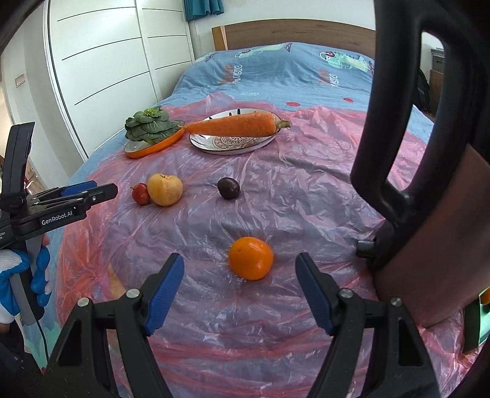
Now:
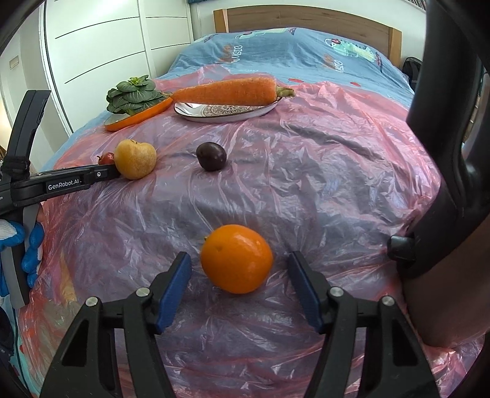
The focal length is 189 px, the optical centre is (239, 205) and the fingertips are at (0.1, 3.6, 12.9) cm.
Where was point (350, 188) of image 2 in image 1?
[329, 208]
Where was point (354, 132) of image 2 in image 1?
[339, 158]
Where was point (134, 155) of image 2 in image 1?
[166, 188]
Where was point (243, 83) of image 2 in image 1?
[247, 118]
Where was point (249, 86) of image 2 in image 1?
[252, 122]
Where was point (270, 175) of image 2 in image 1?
[272, 201]
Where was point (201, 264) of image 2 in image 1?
[228, 264]
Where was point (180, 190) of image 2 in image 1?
[208, 215]
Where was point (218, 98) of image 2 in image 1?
[227, 131]
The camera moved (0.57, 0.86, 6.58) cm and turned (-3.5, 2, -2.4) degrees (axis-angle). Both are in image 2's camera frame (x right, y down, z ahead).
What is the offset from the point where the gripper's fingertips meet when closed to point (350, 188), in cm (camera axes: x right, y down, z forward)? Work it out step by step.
Match in image 1: (329, 208)
Lens distortion: too large to triangulate
Estimated depth ≈ 13.3 cm
Right of the camera ≈ 8.9 cm
Down from the camera ≈ -1.4 cm
Offset = (right, down, depth) - fingertips = (8.9, -1.4, 13.3) - (0.1, 3.6, 12.9) = (8.8, -5.0, 0.4) cm
Would the fingertips close on that exact spot? no
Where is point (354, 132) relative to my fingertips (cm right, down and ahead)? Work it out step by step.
Match in image 1: (339, 158)
Lens distortion: too large to triangulate
Estimated depth ≈ 18.3 cm
Right of the camera ≈ 13.8 cm
Down from the camera ≈ -8.7 cm
Offset = (right, down, depth) - fingertips = (13.8, -8.7, 18.3) - (0.1, 3.6, 12.9) = (13.7, -12.3, 5.4) cm
Would the fingertips close on that exact spot? no
